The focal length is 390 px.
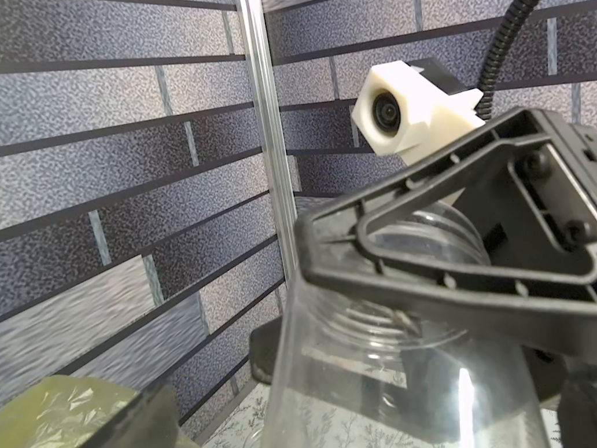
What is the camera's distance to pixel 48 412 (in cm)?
28.3

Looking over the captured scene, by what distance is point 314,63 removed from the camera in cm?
68.6

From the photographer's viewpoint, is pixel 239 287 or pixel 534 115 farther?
pixel 239 287

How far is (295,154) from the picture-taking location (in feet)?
2.59

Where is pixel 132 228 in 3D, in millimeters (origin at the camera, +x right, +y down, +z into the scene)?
(-231, 2, 613)

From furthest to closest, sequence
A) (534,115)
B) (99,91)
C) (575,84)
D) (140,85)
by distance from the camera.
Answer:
(140,85) > (99,91) > (575,84) > (534,115)

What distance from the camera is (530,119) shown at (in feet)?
0.35

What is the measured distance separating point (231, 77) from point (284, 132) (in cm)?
13.9

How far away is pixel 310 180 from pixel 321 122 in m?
0.12

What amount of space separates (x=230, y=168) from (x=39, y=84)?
0.31 meters

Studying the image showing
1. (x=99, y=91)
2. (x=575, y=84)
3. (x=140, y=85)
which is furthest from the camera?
(x=140, y=85)

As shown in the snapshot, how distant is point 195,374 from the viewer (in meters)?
0.72

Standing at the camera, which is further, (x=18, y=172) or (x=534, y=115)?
(x=18, y=172)

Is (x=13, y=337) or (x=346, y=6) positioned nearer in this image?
(x=13, y=337)

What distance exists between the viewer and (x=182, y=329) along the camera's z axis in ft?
2.27

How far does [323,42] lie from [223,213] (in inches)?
13.30

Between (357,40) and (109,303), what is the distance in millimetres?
520

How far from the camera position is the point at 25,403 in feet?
0.93

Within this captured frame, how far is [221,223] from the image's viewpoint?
740 millimetres

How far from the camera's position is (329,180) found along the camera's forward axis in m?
0.76

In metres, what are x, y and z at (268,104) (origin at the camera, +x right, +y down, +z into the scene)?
(-0.054, -0.222, 0.766)

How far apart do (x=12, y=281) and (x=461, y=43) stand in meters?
0.63

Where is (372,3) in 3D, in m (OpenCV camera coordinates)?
(0.119, -0.331, 0.580)
